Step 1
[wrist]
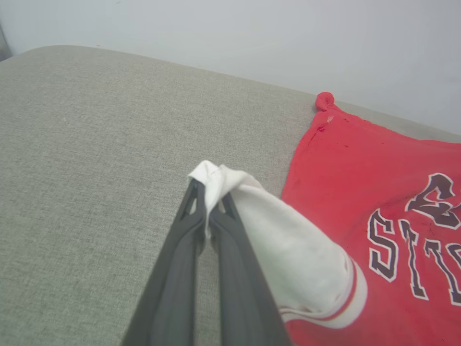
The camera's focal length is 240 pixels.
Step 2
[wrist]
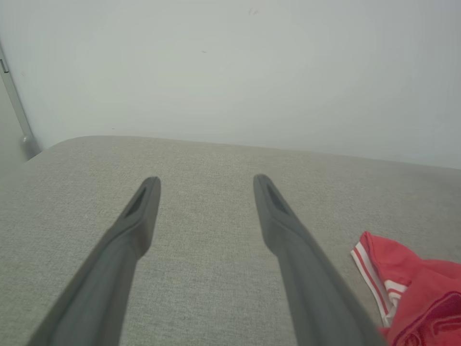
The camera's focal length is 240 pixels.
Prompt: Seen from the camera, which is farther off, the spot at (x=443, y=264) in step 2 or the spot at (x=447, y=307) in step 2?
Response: spot at (x=443, y=264) in step 2

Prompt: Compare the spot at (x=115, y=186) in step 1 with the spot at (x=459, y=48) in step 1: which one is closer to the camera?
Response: spot at (x=115, y=186) in step 1

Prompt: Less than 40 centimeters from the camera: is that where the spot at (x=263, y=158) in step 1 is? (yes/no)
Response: yes

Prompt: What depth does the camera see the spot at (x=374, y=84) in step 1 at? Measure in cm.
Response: 61.6

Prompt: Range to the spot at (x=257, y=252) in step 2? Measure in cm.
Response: 26.3

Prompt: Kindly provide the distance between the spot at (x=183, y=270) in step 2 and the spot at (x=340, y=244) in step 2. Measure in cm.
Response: 18.2

